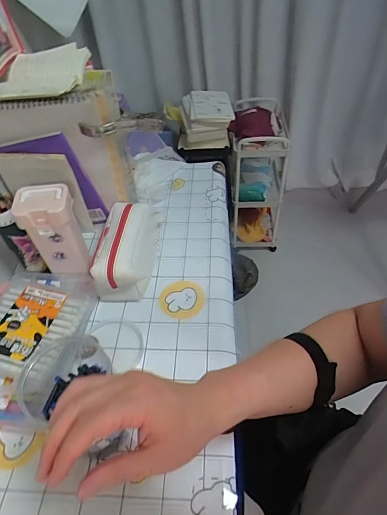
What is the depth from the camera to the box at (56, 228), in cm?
59.6
